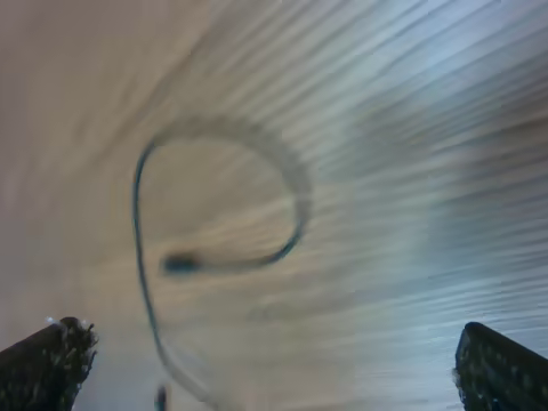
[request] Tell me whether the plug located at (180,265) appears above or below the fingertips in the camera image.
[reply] above
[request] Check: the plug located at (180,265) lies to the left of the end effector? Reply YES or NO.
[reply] YES
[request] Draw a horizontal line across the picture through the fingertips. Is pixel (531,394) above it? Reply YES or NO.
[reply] NO
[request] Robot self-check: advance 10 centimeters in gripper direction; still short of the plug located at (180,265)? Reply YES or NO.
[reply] YES
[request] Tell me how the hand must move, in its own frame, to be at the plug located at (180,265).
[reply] 8.5 centimeters to the left / 10.9 centimeters down / 19.4 centimeters forward
